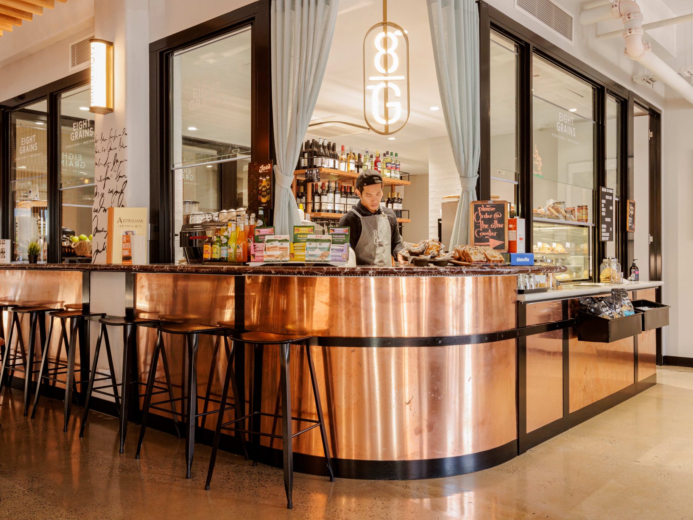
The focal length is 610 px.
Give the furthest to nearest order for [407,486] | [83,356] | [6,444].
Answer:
1. [83,356]
2. [6,444]
3. [407,486]

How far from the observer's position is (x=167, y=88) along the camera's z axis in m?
5.61

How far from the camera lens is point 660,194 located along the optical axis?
8.31 metres

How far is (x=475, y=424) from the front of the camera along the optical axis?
3.64m

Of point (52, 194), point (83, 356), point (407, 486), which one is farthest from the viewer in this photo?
point (52, 194)

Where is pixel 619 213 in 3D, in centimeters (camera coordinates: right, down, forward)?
(325, -56, 750)

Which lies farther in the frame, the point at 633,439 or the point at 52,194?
the point at 52,194

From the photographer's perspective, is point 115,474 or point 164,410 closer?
point 115,474

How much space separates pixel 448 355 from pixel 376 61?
7.36 ft

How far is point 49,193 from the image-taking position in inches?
266

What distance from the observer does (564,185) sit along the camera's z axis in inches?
258

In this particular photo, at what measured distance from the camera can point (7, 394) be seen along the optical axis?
556cm

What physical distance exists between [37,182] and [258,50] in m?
3.73

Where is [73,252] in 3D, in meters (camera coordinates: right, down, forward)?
(-2.85, -0.08, 6.18)

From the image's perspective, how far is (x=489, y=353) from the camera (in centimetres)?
370

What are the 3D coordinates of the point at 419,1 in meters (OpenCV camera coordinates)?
(0.61, -2.20, 5.20)

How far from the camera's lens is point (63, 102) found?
6.71 metres

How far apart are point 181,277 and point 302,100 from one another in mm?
1624

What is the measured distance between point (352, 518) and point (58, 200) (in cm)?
539

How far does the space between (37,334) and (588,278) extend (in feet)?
19.4

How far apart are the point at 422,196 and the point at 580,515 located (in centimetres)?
1185

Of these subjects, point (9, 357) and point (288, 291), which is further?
point (9, 357)

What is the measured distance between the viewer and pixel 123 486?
129 inches
